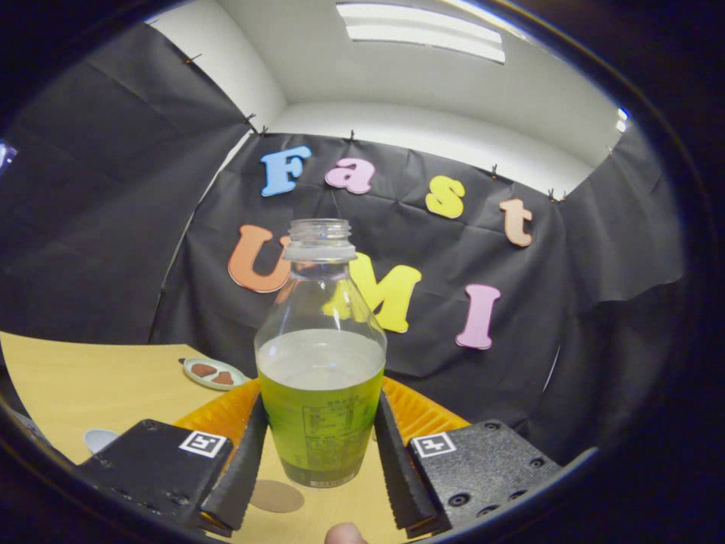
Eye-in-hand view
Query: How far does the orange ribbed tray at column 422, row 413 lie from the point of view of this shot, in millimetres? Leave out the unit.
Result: 93
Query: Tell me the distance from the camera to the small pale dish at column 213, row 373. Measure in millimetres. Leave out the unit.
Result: 603
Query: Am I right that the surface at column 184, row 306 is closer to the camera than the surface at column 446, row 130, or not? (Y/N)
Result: Y
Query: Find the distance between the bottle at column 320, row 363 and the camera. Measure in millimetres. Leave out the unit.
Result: 89
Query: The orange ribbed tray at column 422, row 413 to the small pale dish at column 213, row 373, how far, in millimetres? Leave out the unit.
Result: 767
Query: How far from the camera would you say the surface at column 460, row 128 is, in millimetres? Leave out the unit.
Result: 1406
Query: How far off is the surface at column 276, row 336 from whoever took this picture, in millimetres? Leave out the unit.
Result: 95
